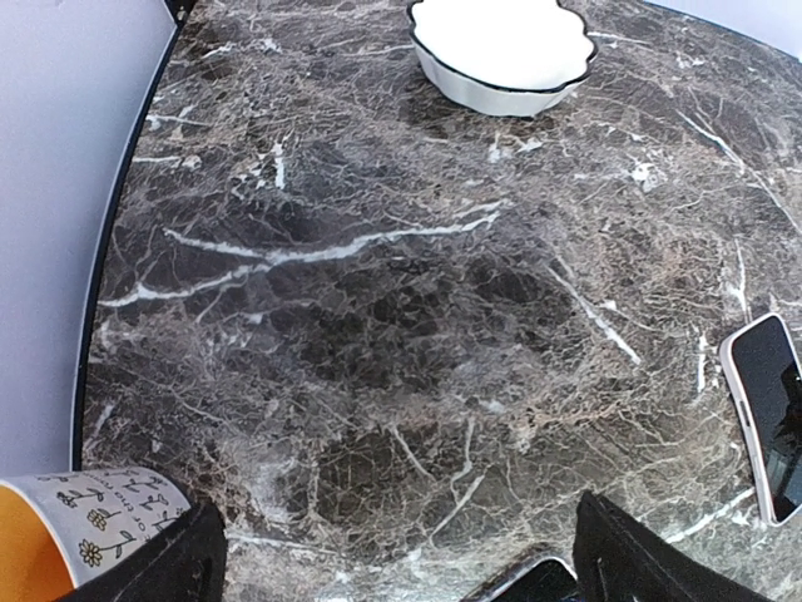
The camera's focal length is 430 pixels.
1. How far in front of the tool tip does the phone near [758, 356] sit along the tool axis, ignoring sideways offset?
12.8 cm ahead.
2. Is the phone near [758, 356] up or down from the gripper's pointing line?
It's down.
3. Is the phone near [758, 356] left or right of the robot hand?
The answer is right.
